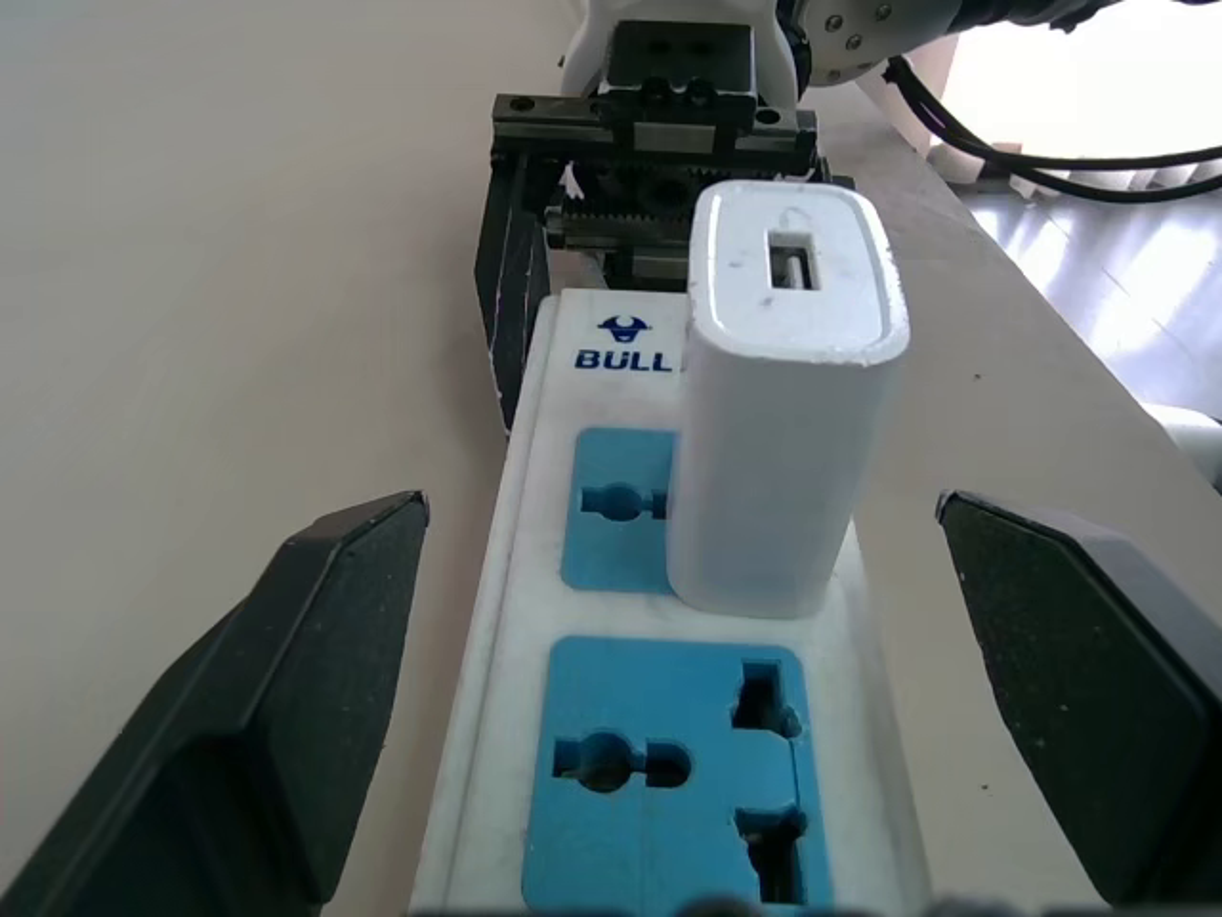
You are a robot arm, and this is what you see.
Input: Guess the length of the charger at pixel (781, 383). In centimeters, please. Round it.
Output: 6 centimeters
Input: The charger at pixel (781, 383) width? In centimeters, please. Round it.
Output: 2 centimeters
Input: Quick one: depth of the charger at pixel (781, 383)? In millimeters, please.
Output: 83 millimeters
